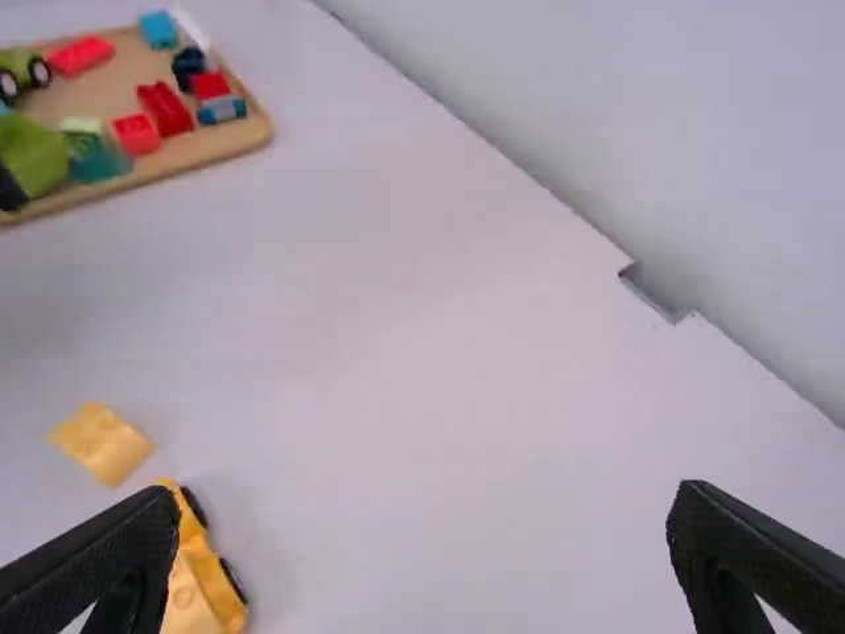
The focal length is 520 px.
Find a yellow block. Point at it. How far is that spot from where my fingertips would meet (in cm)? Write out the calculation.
Where the fingertips would meet: pixel (428, 513), depth: about 9.5 cm
Yellow block: pixel (95, 436), depth: about 30.6 cm
Forward = object depth - fingertip depth = 30.6 - 9.5 = 21.1 cm
Right of the fingertips: about -19.6 cm
Down from the fingertips: about 3.3 cm
Straight-line distance = sqrt(forward^2 + right^2 + down^2) = sqrt(21.1^2 + (-19.6)^2 + 3.3^2) = 29.0 cm
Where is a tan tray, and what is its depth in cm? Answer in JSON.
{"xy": [101, 93], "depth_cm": 53.3}
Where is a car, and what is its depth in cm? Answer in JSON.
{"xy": [24, 71], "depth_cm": 50.4}
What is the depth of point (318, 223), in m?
0.455
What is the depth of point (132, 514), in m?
0.081
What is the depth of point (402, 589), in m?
0.291
